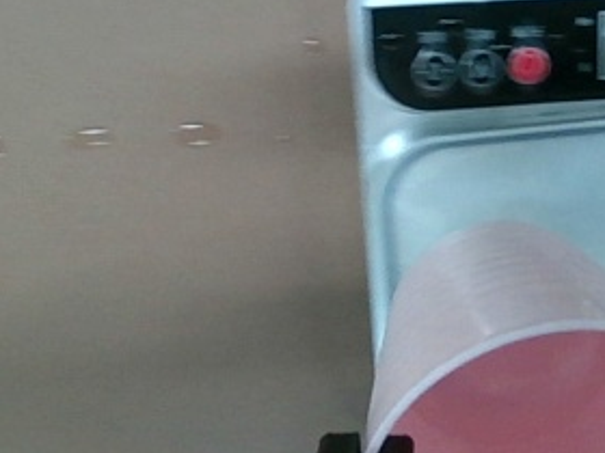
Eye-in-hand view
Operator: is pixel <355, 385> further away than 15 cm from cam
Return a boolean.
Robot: True
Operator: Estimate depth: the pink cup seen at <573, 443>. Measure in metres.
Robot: The camera is 0.217 m from the pink cup seen at <573, 443>.
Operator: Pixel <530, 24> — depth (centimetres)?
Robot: The depth is 23.4 cm.
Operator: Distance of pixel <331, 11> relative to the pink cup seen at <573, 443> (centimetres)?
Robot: Best guess: 15.2 cm.
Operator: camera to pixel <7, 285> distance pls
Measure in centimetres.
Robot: Depth: 31.5 cm.
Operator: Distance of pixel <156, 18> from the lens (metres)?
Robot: Close to 0.275 m.
